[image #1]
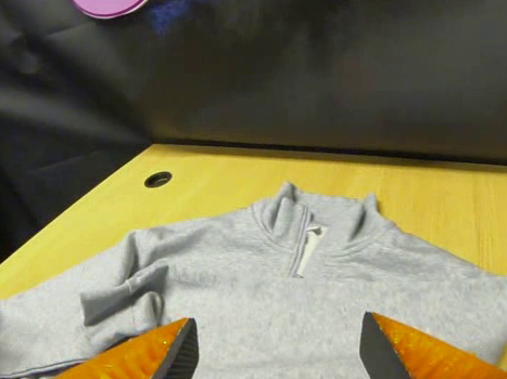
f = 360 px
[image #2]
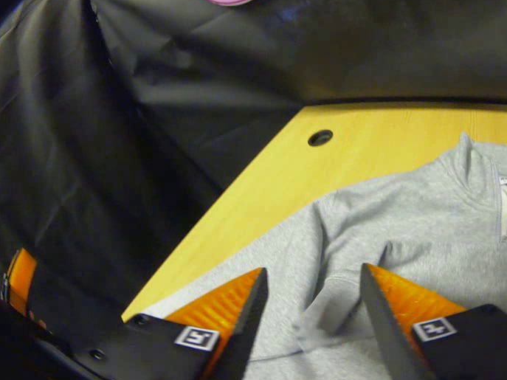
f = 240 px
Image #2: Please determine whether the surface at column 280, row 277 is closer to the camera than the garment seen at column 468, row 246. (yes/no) no
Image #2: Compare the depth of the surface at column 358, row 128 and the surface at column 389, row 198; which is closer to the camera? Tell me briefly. It looks like the surface at column 389, row 198 is nearer.
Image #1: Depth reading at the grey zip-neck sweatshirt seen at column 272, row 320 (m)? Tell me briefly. Roughly 0.322m from the viewpoint.
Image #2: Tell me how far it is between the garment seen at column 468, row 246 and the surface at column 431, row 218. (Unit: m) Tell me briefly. I get 0.058m.
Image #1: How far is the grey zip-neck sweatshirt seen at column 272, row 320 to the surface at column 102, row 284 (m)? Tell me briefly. I get 0.214m.
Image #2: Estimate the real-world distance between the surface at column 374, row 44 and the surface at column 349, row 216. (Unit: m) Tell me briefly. Roughly 0.319m.
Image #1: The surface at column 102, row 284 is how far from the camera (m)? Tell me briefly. The depth is 0.386m.
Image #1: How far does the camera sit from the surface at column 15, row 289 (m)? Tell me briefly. 0.416m, roughly.
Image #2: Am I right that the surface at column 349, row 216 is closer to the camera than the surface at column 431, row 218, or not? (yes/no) no
